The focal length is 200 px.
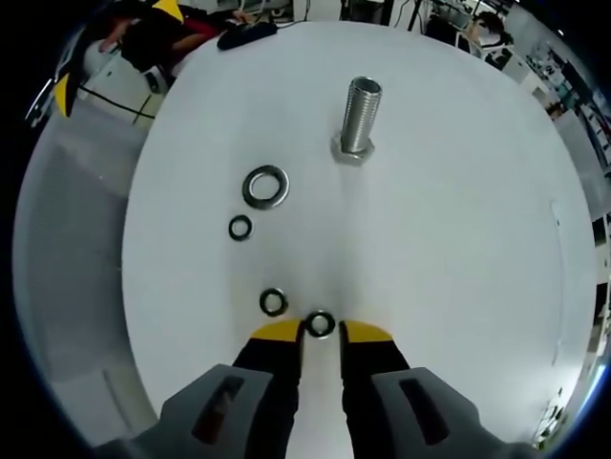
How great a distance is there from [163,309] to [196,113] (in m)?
0.200

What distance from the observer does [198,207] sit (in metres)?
0.141

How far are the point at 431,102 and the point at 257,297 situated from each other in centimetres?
26.7

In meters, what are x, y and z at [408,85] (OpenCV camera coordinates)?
(0.116, -0.180, 0.177)

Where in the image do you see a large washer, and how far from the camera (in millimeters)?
(265, 186), 143 millimeters

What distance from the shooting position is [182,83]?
0.629ft

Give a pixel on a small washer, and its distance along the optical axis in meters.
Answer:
(240, 228), 0.136 meters

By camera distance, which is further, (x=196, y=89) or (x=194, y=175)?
(x=196, y=89)

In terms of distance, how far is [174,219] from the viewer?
0.457 ft

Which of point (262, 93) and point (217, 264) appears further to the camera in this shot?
point (262, 93)

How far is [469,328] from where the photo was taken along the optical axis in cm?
11.4

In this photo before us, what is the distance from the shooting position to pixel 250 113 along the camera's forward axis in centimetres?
16.3

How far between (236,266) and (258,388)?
9.3 centimetres

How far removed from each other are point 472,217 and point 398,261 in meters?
0.087

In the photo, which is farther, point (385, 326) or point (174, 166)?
point (174, 166)

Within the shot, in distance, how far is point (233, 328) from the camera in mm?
120

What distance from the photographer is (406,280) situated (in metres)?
0.126

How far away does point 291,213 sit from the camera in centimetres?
13.8

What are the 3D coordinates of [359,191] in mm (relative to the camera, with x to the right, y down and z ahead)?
(34, -30, 141)
